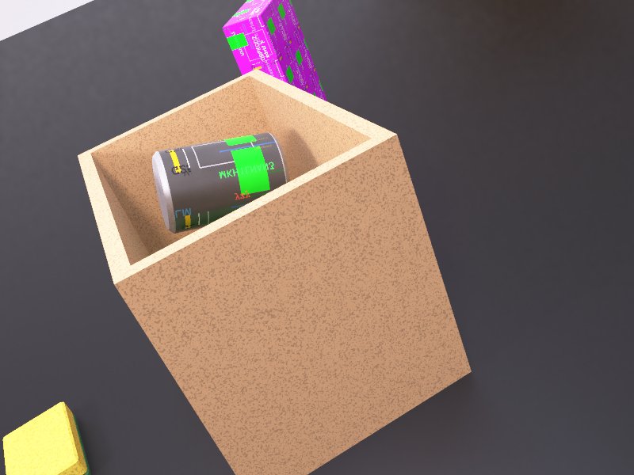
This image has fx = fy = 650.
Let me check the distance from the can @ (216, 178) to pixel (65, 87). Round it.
roughly 1.86 m
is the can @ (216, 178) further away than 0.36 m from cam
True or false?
true
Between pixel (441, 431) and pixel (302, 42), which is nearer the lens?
pixel (441, 431)
